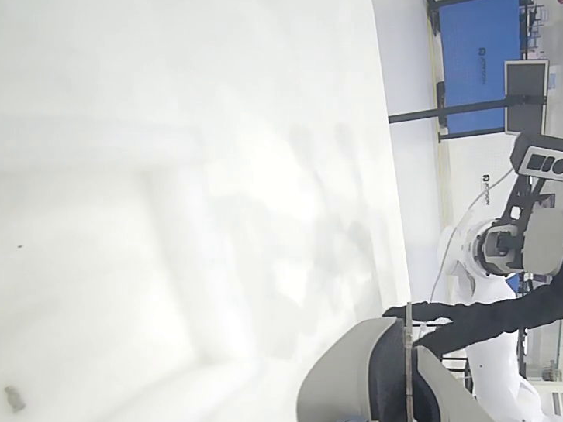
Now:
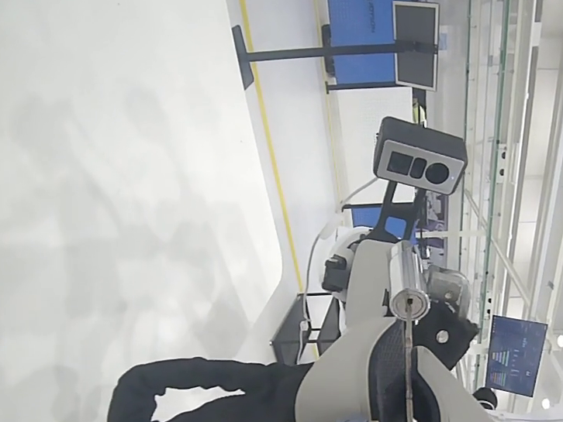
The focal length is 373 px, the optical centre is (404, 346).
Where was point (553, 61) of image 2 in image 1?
out of view
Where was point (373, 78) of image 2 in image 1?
[483, 126]
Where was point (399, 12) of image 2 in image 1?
[510, 70]
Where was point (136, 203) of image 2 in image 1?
[332, 263]
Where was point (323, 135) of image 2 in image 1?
[434, 179]
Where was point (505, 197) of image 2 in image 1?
out of view
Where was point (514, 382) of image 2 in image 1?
out of view
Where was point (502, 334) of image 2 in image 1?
out of view
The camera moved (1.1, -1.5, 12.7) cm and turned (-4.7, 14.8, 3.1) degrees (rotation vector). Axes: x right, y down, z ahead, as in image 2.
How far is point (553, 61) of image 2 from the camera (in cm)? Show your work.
Same point in image 1: out of view, so can't triangulate
Depth ≈ 423.3 cm
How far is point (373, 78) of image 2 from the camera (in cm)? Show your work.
Same point in image 1: (483, 126)
Lens distortion: too large to triangulate
Depth ≈ 368.3 cm
